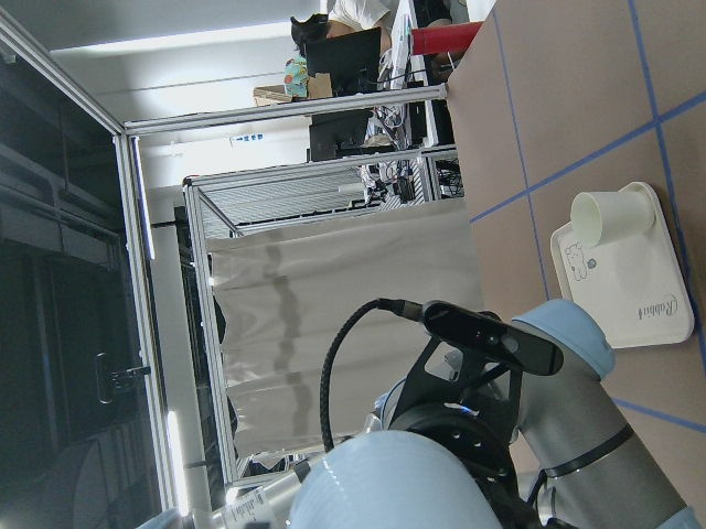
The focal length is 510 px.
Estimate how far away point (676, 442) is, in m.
0.70
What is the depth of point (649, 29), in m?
0.64
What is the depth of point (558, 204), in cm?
93.0
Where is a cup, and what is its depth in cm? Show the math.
Position in the image: (607, 217)
Opposite edges: (612, 192), (613, 241)
Apparent size = √((613 − 612)² + (241 − 192)²) = 49 px
True size ≈ 6.5 cm
Distance = focal length × true size / apparent size = 510 × 6.5 / 49 = 67.7 cm
